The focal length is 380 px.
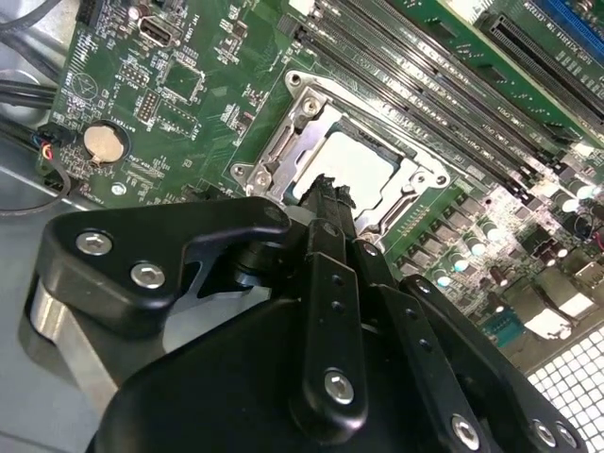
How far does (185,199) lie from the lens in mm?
212

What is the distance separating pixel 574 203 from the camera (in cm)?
19.9

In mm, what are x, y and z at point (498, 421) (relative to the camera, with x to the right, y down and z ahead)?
(45, 44, 83)

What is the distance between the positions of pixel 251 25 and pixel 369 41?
53 millimetres

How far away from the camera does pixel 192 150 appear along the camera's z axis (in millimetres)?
197

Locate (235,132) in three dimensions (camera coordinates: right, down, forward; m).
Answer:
(-0.033, -0.047, 0.191)

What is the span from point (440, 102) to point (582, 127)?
59 millimetres

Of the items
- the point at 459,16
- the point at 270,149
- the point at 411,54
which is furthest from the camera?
the point at 270,149

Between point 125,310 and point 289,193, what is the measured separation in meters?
0.14

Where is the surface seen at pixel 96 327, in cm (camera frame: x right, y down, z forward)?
(-3.7, 1.8, 6.7)

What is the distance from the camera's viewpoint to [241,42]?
17.0 cm

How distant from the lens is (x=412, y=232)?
220 mm

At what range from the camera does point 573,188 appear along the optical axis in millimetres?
200

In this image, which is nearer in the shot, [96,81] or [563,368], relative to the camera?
[96,81]

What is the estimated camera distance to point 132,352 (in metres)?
0.07

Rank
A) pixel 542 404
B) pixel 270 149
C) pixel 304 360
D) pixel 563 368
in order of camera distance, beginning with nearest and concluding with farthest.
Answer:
pixel 304 360 → pixel 542 404 → pixel 270 149 → pixel 563 368

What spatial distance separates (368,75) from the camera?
0.573ft

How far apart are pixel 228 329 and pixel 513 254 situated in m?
0.21

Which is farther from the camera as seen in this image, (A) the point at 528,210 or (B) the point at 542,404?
(A) the point at 528,210

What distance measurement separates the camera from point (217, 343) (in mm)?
68

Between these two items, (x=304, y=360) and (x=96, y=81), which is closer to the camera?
(x=304, y=360)

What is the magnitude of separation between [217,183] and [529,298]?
0.20 metres
